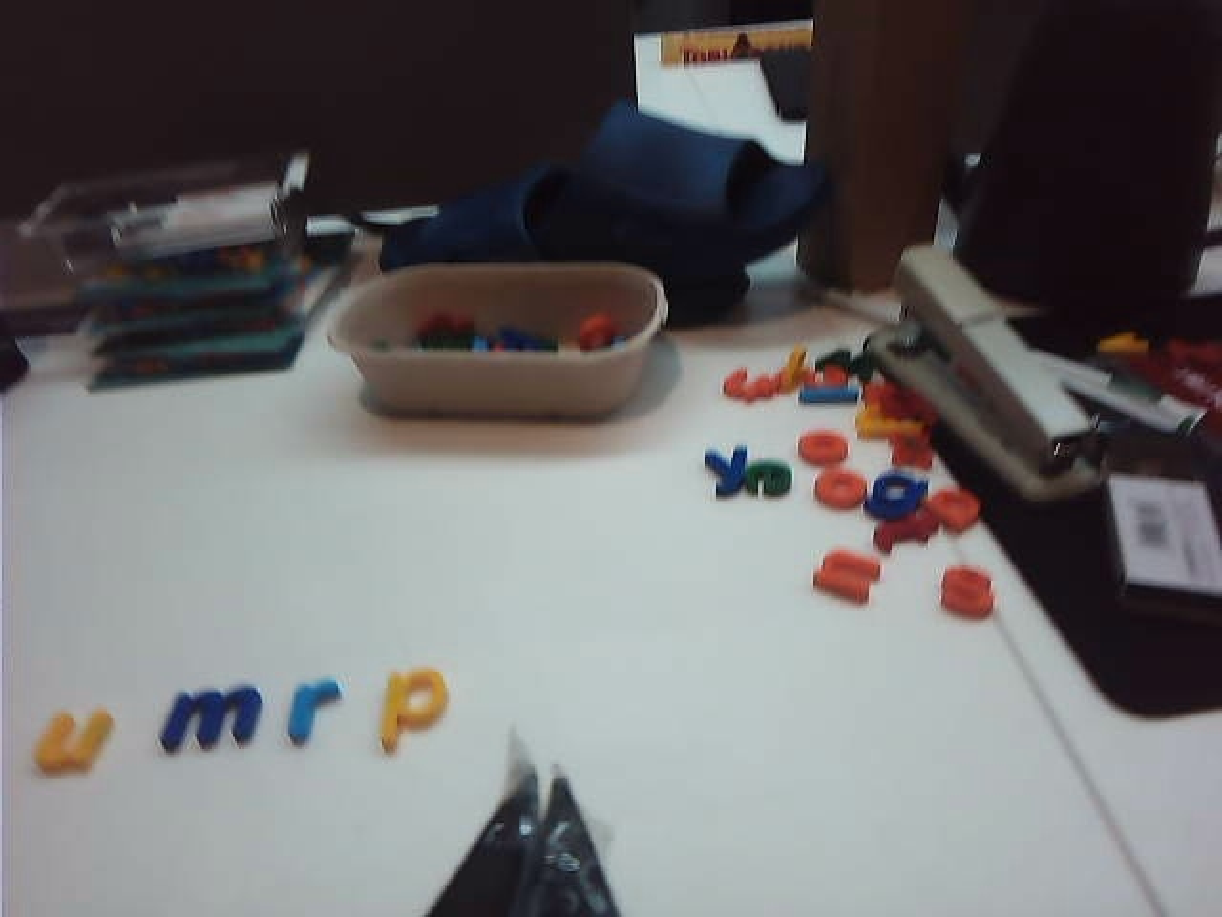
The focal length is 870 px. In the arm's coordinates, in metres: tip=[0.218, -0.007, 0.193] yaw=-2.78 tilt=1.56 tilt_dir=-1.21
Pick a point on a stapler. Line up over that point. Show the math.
Stapler: pixel (957, 352)
Going straight down, the gripper lands: below the image
Gap right in the image ~ 0.159 m
Gap up in the image ~ 0.341 m
Image right, in the arm's axes = (cos(yaw), sin(yaw)) = (cos(-2.78), sin(-2.78)) = (-0.935, -0.354)
Image up, in the arm's axes = (-sin(yaw), cos(yaw)) = (0.354, -0.935)
Move = gap right * image right + gap up * image up = 0.159 * (-0.935, -0.354) + 0.341 * (0.354, -0.935) = (-0.028, -0.375) m
Goal = tip + move = (0.218, -0.007) + (-0.028, -0.375) = (0.190, -0.382) m
Length of the move = sqrt((-0.028)**2 + (-0.375)**2) = 0.376 m
Lined up before moving (within 0.02 m)? 0.376 >= 0.02, so no
